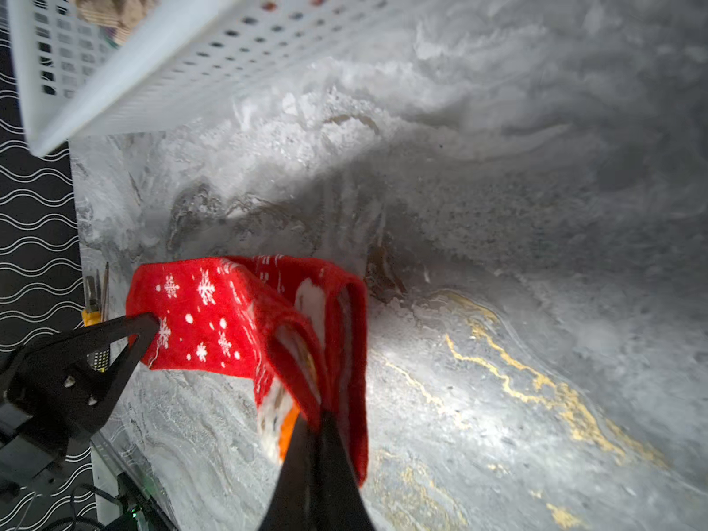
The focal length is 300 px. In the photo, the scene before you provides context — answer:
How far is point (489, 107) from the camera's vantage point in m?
0.13

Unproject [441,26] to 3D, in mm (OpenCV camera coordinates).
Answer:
(39, -101, 139)

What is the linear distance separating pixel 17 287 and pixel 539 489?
0.78 metres

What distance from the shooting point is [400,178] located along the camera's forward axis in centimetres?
15.6

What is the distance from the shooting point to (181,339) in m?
0.23

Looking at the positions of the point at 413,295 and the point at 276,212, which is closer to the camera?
the point at 413,295

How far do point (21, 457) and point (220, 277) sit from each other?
6.34 inches

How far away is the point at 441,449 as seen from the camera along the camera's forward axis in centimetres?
15.9

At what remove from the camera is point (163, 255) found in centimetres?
30.1

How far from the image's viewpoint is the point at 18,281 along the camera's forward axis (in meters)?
0.48

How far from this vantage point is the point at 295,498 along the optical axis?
62mm

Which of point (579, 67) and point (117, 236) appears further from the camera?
point (117, 236)

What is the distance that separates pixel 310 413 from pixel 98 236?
1.688ft

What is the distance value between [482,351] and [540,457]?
0.145 feet

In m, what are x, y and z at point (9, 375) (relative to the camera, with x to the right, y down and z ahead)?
(-0.224, 0.067, 0.169)

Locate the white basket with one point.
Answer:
[164,69]

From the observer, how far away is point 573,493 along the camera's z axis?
13.1cm

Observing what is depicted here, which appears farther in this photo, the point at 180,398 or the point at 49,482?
the point at 180,398
